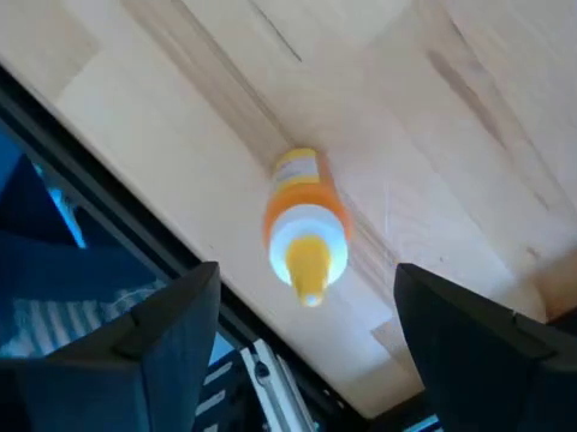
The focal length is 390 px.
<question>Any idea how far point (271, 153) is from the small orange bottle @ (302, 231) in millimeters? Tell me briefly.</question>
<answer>Between point (271, 153) and the small orange bottle @ (302, 231), the distance is 92 millimetres.</answer>
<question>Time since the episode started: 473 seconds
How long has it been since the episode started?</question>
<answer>It has been 473 seconds since the episode started.</answer>
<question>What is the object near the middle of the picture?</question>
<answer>A small orange bottle</answer>
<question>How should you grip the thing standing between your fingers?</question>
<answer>Gently, around its sides</answer>
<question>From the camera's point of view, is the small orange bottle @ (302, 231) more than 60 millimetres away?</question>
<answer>yes</answer>
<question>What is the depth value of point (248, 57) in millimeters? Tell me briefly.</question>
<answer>From the viewpoint of this photo, point (248, 57) is 200 millimetres away.</answer>
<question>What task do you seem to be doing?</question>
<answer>Reaching to grasp a bottle</answer>
